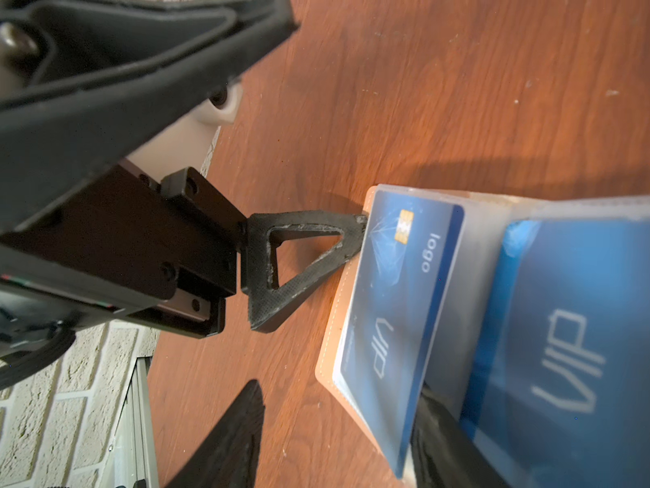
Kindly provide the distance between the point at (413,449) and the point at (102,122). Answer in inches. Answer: 4.4 inches.
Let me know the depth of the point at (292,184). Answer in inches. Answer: 8.7 inches.
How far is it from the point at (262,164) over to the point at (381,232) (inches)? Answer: 7.8 inches.
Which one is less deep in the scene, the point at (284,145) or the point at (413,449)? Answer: The point at (413,449).
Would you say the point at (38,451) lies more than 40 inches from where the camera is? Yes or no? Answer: No.
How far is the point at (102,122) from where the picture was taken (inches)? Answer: 2.2 inches.
